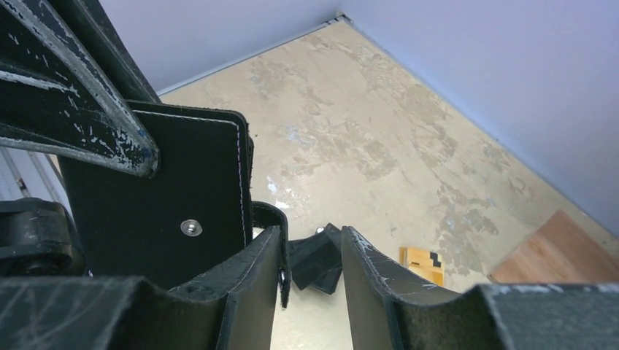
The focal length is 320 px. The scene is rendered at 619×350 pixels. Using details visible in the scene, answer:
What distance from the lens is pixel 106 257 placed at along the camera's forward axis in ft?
0.461

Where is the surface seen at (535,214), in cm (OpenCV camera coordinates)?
(41.2, 6.6, 58.8)

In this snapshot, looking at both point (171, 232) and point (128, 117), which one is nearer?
point (128, 117)

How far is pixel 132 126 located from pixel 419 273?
45.1 cm

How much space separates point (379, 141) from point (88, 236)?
0.551 meters

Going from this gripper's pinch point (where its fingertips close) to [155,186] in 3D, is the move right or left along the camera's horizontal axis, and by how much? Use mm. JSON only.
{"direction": "left", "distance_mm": 61}

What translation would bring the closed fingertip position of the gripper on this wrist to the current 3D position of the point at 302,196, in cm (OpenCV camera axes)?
(-2.0, 0.3, 39.6)

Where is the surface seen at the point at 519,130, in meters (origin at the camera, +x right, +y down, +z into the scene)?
(0.418, -0.100, 0.644)

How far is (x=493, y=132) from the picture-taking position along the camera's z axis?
681 millimetres

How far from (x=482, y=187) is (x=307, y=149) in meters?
0.343

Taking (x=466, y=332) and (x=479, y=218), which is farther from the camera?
(x=479, y=218)

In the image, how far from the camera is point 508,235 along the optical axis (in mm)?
557

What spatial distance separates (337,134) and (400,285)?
21.98 inches

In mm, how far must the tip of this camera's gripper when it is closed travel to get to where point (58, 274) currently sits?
370

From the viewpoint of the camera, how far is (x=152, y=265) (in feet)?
0.463

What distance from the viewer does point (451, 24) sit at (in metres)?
0.642

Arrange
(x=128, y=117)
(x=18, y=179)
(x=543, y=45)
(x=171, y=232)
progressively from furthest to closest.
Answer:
(x=543, y=45) > (x=18, y=179) > (x=171, y=232) > (x=128, y=117)

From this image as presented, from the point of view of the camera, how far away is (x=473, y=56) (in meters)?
0.641

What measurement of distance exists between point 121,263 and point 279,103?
53.9 centimetres

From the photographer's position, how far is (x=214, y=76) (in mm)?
659

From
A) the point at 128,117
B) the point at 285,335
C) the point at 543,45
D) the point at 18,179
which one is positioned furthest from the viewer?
the point at 543,45

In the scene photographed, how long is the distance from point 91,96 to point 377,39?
0.800 meters

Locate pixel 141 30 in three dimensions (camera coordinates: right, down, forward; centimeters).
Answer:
(-30.8, -26.2, 55.4)

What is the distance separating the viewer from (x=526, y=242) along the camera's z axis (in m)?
0.542

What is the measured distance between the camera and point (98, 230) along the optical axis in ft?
0.441

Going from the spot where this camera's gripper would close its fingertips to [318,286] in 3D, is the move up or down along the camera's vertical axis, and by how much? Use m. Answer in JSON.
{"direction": "down", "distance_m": 0.124}

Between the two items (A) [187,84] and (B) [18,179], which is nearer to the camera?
(B) [18,179]
